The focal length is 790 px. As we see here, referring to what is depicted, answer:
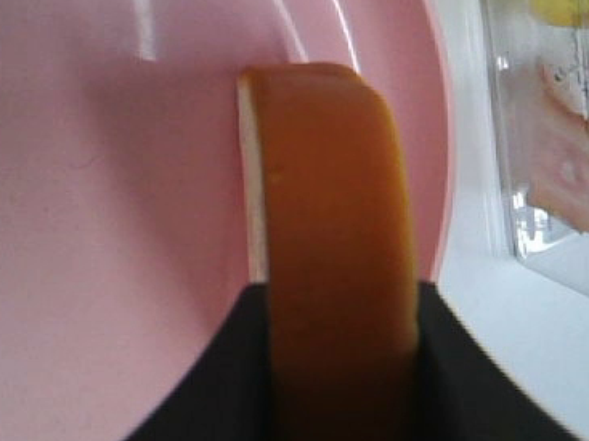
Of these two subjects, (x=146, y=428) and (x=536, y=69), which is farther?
(x=536, y=69)

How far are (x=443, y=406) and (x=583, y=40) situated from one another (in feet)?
0.598

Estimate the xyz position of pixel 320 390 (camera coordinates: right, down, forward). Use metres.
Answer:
(0.003, 0.019, 0.092)

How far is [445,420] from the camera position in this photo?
9.0 cm

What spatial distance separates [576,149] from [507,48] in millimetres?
44

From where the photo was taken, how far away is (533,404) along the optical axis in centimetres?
8.5

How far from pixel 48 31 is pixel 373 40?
0.089 meters

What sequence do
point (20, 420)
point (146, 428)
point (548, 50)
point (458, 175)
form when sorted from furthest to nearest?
point (458, 175) → point (548, 50) → point (20, 420) → point (146, 428)

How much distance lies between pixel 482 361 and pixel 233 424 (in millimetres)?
30

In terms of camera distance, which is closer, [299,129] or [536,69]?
[299,129]

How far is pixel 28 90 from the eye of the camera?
18.9 centimetres

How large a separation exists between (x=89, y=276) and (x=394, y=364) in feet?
0.432

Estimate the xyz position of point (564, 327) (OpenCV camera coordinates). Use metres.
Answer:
(0.113, 0.045, 0.334)

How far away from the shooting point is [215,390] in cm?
9.0

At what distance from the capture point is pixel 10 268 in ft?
0.645

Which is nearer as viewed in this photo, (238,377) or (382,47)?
(238,377)

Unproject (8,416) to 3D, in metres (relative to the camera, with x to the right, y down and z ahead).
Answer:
(-0.069, 0.047, 0.204)

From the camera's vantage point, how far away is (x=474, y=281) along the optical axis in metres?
0.298

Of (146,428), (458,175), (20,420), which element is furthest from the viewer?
(458,175)

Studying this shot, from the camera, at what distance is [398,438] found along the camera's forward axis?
93 mm

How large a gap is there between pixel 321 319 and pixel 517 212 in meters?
0.221

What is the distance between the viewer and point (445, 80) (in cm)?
22.2

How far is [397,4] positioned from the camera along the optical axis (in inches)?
8.45
